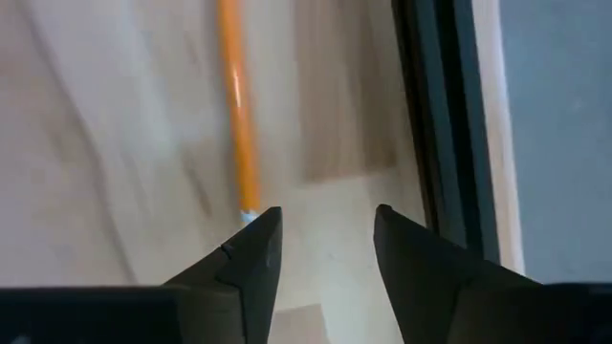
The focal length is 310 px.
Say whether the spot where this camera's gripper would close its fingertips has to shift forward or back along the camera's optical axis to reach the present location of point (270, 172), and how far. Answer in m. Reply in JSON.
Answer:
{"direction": "forward", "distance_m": 0.029}

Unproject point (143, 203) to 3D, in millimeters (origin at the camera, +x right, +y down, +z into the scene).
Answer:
(-72, 14, 138)

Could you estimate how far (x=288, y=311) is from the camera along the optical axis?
15.0 centimetres

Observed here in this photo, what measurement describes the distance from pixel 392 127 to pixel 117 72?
0.119m

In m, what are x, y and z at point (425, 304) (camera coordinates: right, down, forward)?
(0.028, 0.031, 0.071)

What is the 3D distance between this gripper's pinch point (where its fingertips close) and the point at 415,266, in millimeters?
38

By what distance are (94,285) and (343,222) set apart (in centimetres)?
11.9

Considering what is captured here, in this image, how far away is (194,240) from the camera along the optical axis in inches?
5.59

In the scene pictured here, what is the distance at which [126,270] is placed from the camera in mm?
143

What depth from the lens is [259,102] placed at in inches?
5.23

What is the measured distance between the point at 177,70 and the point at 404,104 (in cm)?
9.8

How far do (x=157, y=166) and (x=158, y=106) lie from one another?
1.02 inches

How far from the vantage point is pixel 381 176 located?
14.1cm

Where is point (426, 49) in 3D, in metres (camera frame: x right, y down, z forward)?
(0.048, -0.048, 0.122)

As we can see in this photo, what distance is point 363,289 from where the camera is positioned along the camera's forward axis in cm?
15.0

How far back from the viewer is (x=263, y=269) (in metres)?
0.074

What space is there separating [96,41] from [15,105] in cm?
4.3

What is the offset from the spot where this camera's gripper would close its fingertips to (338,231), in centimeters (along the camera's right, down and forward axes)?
(0.5, 0.9, 3.6)

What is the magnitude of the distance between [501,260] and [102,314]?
0.156 m

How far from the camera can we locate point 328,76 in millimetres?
133

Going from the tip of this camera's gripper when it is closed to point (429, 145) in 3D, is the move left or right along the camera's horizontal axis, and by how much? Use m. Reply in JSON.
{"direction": "right", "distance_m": 0.043}

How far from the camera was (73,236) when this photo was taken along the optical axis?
139 mm
